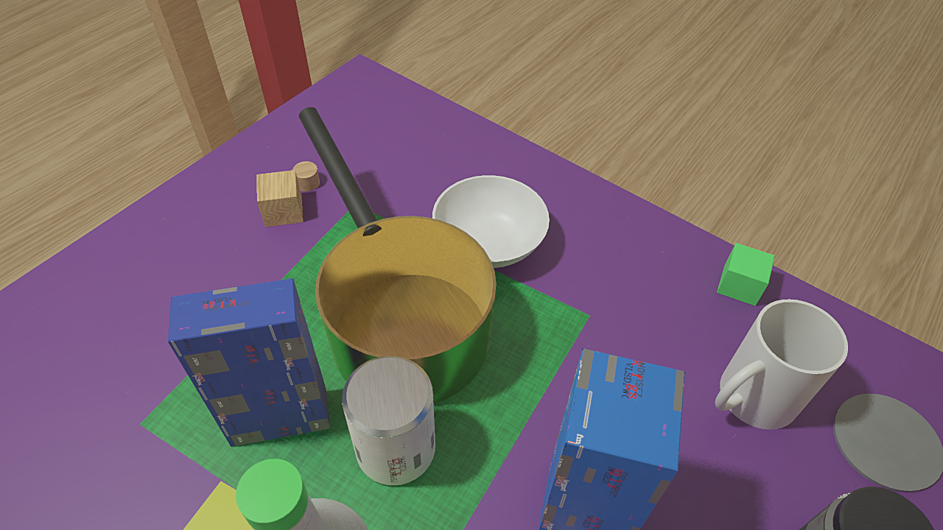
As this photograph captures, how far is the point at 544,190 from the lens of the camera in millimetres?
867

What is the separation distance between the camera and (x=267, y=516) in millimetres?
311

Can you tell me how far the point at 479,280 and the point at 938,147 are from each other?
6.980 feet

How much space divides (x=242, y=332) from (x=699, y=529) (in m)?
0.42

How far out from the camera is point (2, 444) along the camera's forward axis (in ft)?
2.11

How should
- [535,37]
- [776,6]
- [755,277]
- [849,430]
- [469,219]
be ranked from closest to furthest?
[849,430]
[755,277]
[469,219]
[535,37]
[776,6]

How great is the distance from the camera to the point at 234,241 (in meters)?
0.80

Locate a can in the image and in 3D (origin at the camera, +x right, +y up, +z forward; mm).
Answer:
(390, 419), at (-64, -123, 548)

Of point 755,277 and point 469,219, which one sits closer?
point 755,277

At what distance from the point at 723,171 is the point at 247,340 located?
73.72 inches

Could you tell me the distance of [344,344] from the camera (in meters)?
0.61

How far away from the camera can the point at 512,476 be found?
63.5 cm

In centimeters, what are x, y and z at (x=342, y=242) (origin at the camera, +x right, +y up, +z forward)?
(-12.7, 2.2, 68.3)

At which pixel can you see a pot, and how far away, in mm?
[402, 286], 762 mm

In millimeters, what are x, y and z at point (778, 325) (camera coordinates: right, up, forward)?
(294, -58, 662)

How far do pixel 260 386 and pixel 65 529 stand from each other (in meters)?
0.22

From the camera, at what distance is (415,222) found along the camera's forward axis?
70.9 cm

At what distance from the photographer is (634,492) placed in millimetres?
474

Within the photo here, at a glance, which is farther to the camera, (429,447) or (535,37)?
(535,37)
